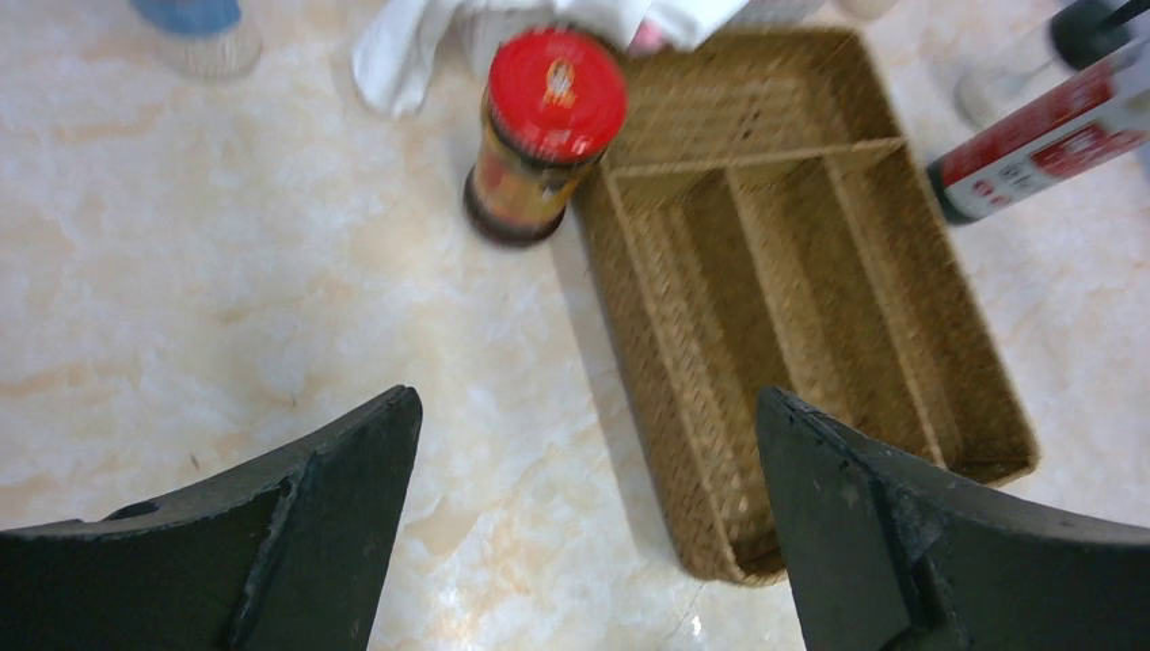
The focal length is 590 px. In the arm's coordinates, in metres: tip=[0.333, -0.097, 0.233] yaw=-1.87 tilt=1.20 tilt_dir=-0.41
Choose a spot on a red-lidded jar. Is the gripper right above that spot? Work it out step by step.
Red-lidded jar: pixel (556, 88)
Going straight down, the gripper lands at: (485, 466)
Error right in the image ≈ 0.007 m
Error up in the image ≈ 0.159 m
Image right, in the arm's axes = (cos(yaw), sin(yaw)) = (cos(-1.87), sin(-1.87)) = (-0.295, -0.956)
Image up, in the arm's axes = (-sin(yaw), cos(yaw)) = (0.956, -0.295)
Move = error right × image right + error up × image up = 0.007 × (-0.295, -0.956) + 0.159 × (0.956, -0.295) = (0.150, -0.054) m
Goal = tip + move = (0.333, -0.097) + (0.150, -0.054) = (0.483, -0.151) m
Length of the move = √(0.150² + (-0.054)²) = 0.159 m
Lined up (within 0.02 m)? 0.159 ≥ 0.02, so no
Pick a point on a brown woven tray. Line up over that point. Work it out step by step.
Brown woven tray: pixel (860, 299)
Going straight down, the gripper lands at: (485, 466)
Error right in the image ≈ 0.248 m
Error up in the image ≈ 0.114 m
Image right, in the arm's axes = (cos(yaw), sin(yaw)) = (cos(-1.87), sin(-1.87)) = (-0.295, -0.956)
Image up, in the arm's axes = (-sin(yaw), cos(yaw)) = (0.956, -0.295)
Move = error right × image right + error up × image up = 0.248 × (-0.295, -0.956) + 0.114 × (0.956, -0.295) = (0.036, -0.271) m
Goal = tip + move = (0.333, -0.097) + (0.036, -0.271) = (0.369, -0.368) m
Length of the move = √(0.036² + (-0.271)²) = 0.273 m
Lined up to begin with (within 0.02 m)? 0.273 ≥ 0.02, so no
